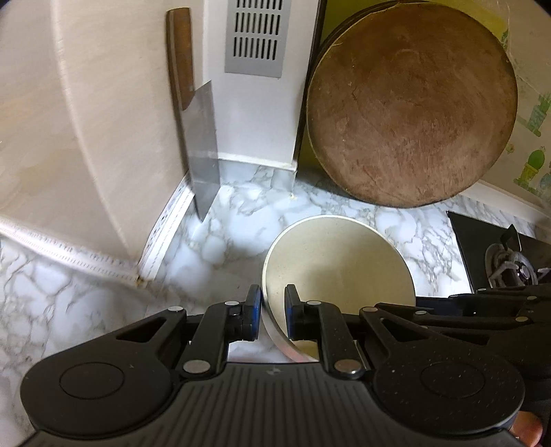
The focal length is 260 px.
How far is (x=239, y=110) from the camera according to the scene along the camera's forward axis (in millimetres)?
356

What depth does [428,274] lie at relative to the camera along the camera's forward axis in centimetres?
37.0

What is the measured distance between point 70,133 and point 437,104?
42.8 cm

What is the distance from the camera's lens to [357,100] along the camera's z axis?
0.30m

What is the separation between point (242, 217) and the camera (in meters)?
0.41

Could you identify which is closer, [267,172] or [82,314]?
[82,314]

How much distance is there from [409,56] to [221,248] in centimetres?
37.4

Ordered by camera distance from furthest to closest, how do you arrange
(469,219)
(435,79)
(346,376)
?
1. (469,219)
2. (435,79)
3. (346,376)

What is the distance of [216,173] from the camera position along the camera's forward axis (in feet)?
1.37

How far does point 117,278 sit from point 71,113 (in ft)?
0.65

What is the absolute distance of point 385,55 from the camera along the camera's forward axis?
245 mm

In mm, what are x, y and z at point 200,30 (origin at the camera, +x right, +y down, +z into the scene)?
(-94, -259, 253)

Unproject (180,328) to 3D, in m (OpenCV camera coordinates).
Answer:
(-0.034, 0.037, 0.086)

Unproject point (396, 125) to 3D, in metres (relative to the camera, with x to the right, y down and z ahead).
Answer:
(0.183, -0.153, 0.327)

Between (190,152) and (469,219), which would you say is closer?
(190,152)

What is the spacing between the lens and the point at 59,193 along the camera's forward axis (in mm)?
180

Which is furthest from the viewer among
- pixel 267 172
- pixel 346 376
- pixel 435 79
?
pixel 267 172

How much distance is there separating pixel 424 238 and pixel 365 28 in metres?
0.37

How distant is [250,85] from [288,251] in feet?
0.84

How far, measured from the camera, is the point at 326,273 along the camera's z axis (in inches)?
8.67

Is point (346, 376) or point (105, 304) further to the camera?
point (105, 304)

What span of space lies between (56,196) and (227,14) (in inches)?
11.68

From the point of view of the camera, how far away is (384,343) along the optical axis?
0.217ft
